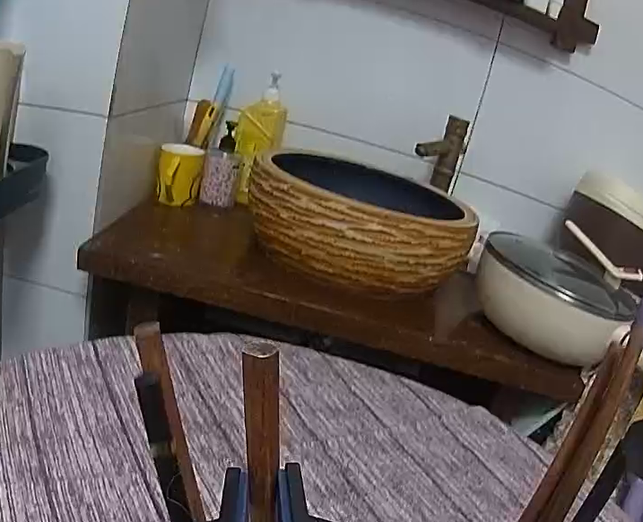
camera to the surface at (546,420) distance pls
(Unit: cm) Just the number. 80.7
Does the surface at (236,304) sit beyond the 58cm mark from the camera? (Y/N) Y.
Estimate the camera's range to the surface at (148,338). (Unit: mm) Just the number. 144
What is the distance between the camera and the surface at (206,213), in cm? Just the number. 100.5
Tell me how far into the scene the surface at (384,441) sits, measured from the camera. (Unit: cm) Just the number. 50.8
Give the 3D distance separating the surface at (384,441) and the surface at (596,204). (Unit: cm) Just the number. 72.0
